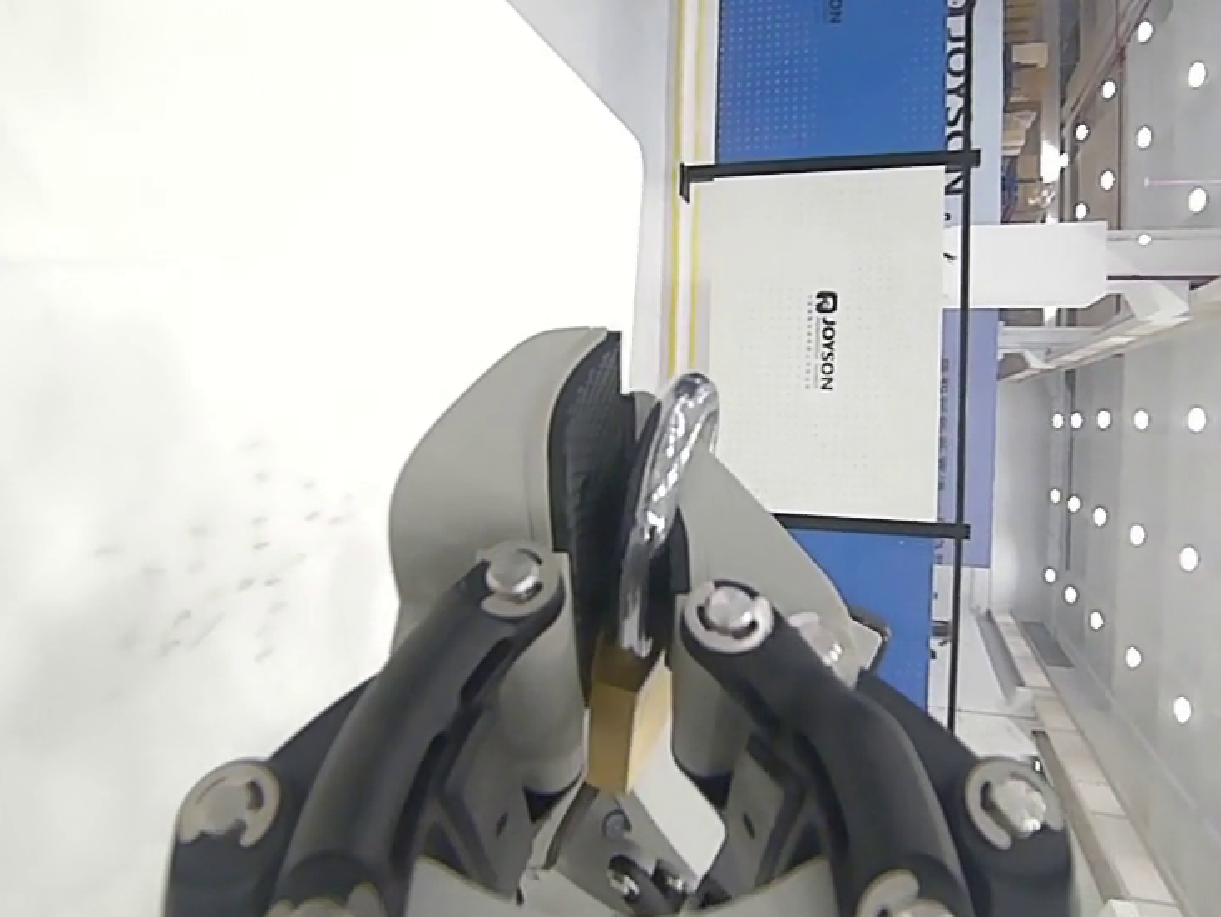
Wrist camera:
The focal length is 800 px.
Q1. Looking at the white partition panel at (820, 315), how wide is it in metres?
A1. 0.939

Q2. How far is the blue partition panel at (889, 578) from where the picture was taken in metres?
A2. 2.986

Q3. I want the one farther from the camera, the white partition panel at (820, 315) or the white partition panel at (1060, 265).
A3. white partition panel at (1060, 265)

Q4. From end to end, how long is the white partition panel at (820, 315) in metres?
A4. 1.346

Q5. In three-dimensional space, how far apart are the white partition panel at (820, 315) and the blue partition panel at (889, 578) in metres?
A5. 1.044

